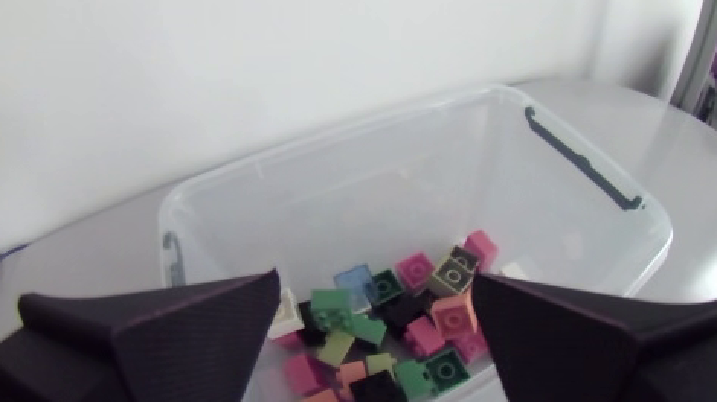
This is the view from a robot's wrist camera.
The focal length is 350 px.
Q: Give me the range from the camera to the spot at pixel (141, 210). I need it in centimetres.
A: Roughly 44.4cm.
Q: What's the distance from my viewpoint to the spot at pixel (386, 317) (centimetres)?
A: Roughly 28.8cm.
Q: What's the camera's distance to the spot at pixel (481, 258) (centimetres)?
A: Roughly 31.9cm.
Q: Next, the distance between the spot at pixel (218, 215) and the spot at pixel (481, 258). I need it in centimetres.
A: Roughly 23.9cm.
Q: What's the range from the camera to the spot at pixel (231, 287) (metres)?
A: Roughly 0.079m.
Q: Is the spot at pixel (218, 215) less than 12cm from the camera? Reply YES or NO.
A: NO.
